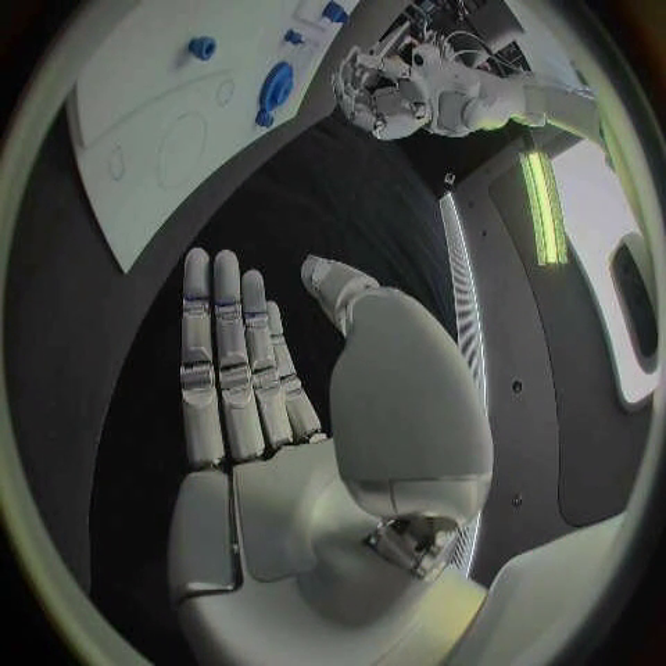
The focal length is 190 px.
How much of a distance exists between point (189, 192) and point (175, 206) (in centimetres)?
2.2

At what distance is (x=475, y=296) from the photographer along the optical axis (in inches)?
62.17

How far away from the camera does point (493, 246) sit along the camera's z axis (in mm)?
1458

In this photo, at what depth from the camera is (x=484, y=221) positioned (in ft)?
5.230

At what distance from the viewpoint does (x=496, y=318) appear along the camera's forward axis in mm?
1318

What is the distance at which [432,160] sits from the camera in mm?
1960

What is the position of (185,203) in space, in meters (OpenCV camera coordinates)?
(-0.170, -0.123, 0.162)

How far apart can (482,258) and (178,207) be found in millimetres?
2369

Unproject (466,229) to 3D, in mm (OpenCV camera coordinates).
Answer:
(1706, -1026, 1830)

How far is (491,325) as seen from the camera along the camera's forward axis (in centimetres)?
134.5

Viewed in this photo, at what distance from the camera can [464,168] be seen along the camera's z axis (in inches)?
72.97

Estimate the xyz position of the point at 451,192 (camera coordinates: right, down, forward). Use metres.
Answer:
(1.852, -1.709, 2.187)

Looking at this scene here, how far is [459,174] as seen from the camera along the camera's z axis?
193.8 centimetres

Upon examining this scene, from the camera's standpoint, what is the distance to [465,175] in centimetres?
191.8
